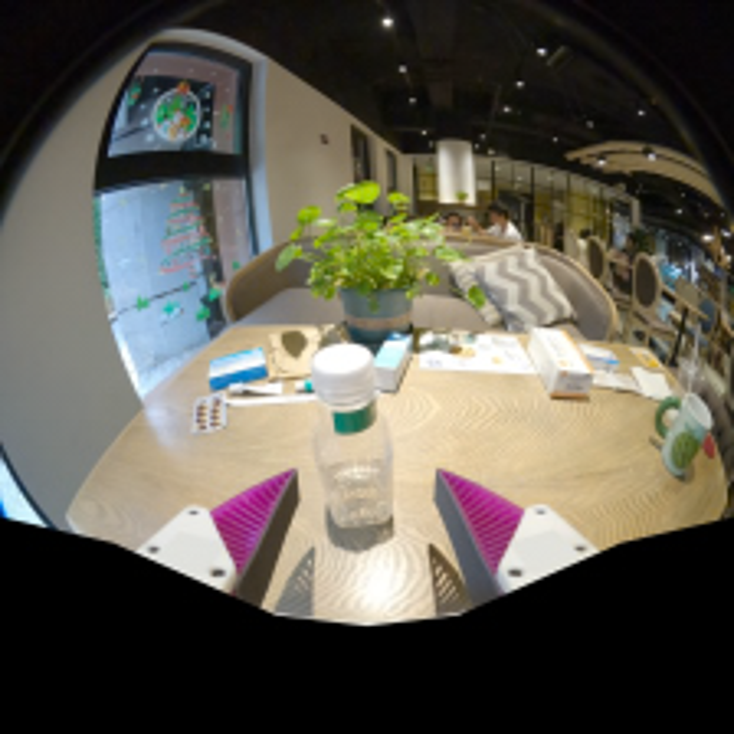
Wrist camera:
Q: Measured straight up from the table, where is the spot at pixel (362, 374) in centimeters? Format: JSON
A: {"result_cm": 15.5}
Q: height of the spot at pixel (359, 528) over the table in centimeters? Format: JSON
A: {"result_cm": 0.0}
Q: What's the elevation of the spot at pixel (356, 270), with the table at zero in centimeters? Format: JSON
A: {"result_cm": 14.9}
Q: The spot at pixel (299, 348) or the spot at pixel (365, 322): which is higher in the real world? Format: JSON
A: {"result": "spot at pixel (365, 322)"}
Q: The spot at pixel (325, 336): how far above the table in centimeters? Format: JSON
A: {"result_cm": 3.4}
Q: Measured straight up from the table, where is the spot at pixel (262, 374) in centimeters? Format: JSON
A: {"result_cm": 1.5}
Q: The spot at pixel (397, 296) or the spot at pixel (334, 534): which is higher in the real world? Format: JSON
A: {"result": "spot at pixel (397, 296)"}
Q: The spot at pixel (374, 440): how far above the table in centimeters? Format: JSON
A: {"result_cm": 10.5}
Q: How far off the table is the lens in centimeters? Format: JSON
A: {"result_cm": 24.6}
